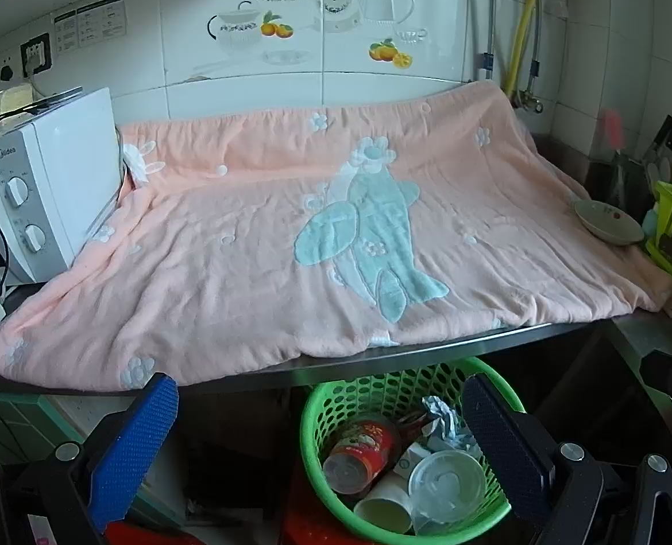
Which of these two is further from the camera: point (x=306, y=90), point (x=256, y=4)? point (x=306, y=90)
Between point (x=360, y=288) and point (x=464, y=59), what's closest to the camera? point (x=360, y=288)
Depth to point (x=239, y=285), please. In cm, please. 43.6
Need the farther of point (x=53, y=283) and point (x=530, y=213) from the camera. point (x=530, y=213)
